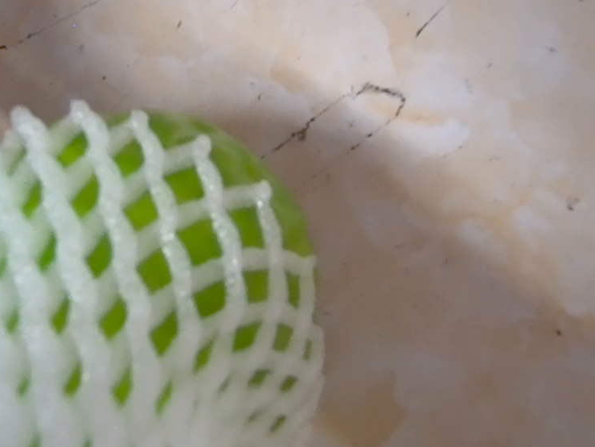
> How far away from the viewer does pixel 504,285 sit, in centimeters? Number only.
13.4
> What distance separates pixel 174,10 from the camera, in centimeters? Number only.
15.4
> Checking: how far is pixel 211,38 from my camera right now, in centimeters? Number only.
15.1
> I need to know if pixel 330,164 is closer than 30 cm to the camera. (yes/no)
Yes.
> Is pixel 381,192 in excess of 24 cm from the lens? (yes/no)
No.
